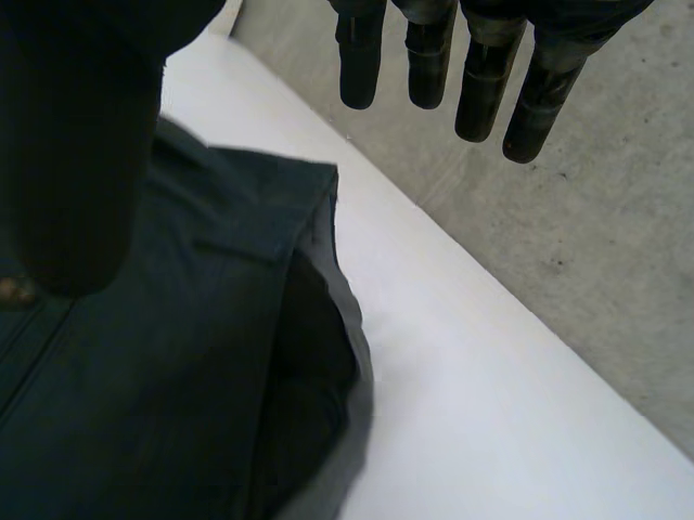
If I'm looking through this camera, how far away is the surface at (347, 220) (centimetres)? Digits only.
54.6
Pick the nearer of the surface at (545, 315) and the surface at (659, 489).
surface at (659, 489)
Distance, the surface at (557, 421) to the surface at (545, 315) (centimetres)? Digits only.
19.5
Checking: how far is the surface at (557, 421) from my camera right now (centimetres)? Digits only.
43.2
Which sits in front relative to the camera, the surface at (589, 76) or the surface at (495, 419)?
surface at (495, 419)
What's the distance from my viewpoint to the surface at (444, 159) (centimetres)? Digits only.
66.1
